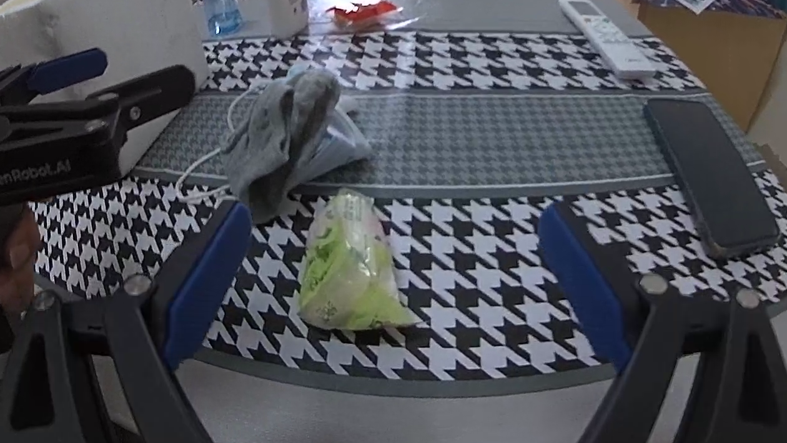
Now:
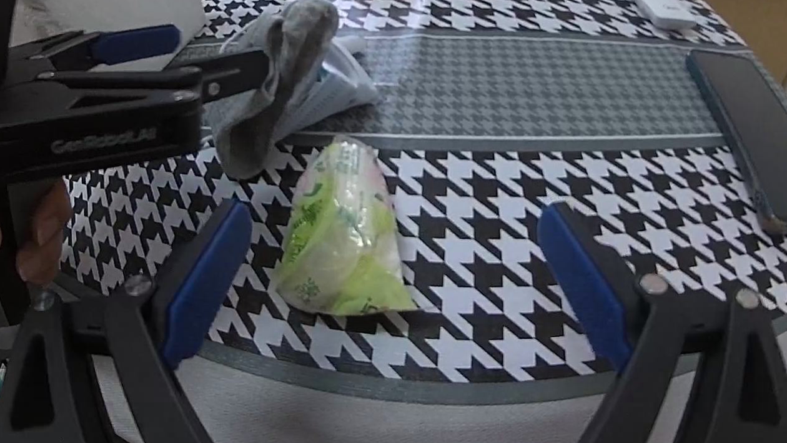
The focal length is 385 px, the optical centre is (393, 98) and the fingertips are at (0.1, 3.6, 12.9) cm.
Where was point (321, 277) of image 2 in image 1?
[338, 300]
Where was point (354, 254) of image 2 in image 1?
[364, 282]
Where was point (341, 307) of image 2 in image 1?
[354, 323]
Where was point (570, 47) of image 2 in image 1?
[538, 102]
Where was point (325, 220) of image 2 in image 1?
[339, 257]
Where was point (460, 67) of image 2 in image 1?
[441, 125]
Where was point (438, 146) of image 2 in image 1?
[423, 194]
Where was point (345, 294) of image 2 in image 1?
[357, 313]
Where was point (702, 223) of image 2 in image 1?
[649, 252]
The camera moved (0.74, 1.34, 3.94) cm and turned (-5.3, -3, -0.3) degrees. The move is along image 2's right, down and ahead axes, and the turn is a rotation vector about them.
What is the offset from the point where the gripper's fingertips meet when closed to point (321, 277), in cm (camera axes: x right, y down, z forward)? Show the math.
Same point in image 1: (338, 300)
Lens distortion: significant, but it mostly cancels in the depth
Without the rotation = (338, 300) rotated by (5.3, 3, 0.3) degrees = (359, 255)
Parallax in x = 359 - 321 = 38 px
Pixels from centre = 359 - 393 = -34 px
Depth = (focal length * move right - pixels from centre * move ahead) / parallax = (385 * 0.74 - (-34) * 3.94) / 38 = (284.9 - (-133.96)) / 38 = 418.86 / 38 = 11.0 cm
Right of the camera: about -2.3 cm
Down from the camera: about 5.6 cm
Offset = (right, down, depth) - fingertips = (-2.3, 5.6, 11.0) - (0.1, 3.6, 12.9) = (-2.4, 2.0, -1.9) cm
Between the fingers? maybe
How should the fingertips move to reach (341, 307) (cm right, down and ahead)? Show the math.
Same point in image 1: (354, 323)
Lens distortion: significant, but it mostly cancels in the depth
Without the rotation = (354, 323) rotated by (5.3, 3, 0.3) degrees = (375, 277)
Parallax in x = 375 - 341 = 34 px
Pixels from centre = 375 - 393 = -18 px
Depth = (focal length * move right - pixels from centre * move ahead) / parallax = (385 * 0.74 - (-18) * 3.94) / 34 = (284.9 - (-70.92)) / 34 = 355.82 / 34 = 10.5 cm
Right of the camera: about -1.6 cm
Down from the camera: about 6.4 cm
Offset = (right, down, depth) - fingertips = (-1.6, 6.4, 10.5) - (0.1, 3.6, 12.9) = (-1.7, 2.8, -2.4) cm
Between the fingers? no
